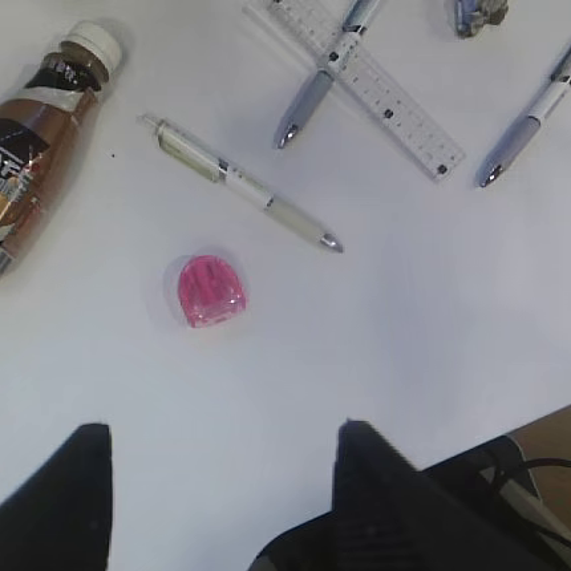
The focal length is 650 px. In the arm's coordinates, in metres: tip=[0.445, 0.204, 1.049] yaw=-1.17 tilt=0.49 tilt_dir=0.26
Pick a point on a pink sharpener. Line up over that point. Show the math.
Pink sharpener: at (210, 291)
Going straight down, the gripper lands at: (182, 404)
Offset right in the picture ≈ 0.015 m
Offset up in the picture ≈ 0.068 m
Picture right, in the arm's axes = (cos(yaw), sin(yaw)) = (cos(-1.17), sin(-1.17)) = (0.390, -0.921)
Picture up, in the arm's axes = (-sin(yaw), cos(yaw)) = (0.921, 0.390)
Move = offset right × picture right + offset up × picture up = 0.015 × (0.390, -0.921) + 0.068 × (0.921, 0.390) = (0.068, 0.013) m
Target = tip + move = (0.445, 0.204) + (0.068, 0.013) = (0.513, 0.217) m
Distance to move = √(0.068² + 0.013²) = 0.069 m
Lined up to begin with (within 0.02 m)? 0.069 ≥ 0.02, so no
